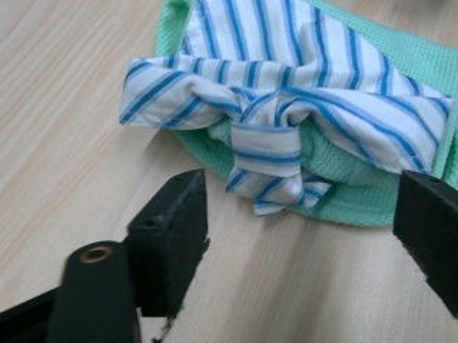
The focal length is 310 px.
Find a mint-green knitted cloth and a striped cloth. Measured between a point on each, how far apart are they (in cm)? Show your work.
Mint-green knitted cloth: at (358, 202), depth ≈ 14.5 cm
Striped cloth: at (274, 67), depth ≈ 12.2 cm
Gap across the image ≈ 6.8 cm
Depth gap = 14.5 - 12.2 = 2.3 cm
Total distance = sqrt(gap across the image^2 + depth gap^2) = sqrt(6.8^2 + 2.3^2) = 7.2 cm
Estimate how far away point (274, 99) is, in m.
0.114
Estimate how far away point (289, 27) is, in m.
0.136
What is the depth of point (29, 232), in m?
0.143
